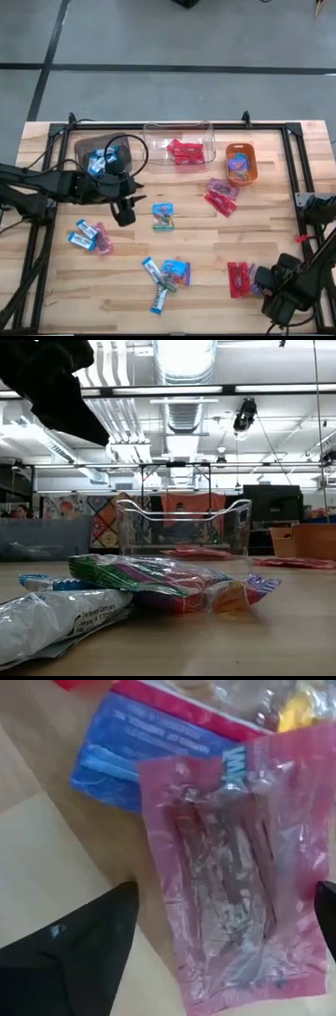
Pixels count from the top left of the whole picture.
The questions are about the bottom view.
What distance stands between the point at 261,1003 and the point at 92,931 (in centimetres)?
9.2

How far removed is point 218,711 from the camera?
0.08 m

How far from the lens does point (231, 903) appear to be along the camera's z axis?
0.10m

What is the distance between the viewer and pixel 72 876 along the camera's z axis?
0.363 feet

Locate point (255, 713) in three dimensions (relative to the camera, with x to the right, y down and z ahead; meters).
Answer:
(0.024, -0.037, 0.082)

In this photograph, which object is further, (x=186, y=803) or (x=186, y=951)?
(x=186, y=951)

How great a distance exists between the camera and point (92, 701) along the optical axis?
0.09 meters

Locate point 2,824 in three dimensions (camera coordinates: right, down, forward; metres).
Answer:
(-0.053, -0.008, 0.105)

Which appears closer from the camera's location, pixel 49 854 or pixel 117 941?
pixel 117 941

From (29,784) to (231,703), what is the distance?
6.6cm

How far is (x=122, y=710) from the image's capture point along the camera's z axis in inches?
3.15

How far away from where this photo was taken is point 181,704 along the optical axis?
7.8 cm

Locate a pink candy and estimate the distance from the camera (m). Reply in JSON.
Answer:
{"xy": [242, 865], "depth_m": 0.096}

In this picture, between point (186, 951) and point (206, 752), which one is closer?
point (206, 752)

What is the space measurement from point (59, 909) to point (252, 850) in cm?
7.2

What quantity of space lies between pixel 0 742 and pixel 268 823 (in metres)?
0.08

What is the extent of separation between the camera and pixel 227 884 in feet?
0.33

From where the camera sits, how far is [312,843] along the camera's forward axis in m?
0.09
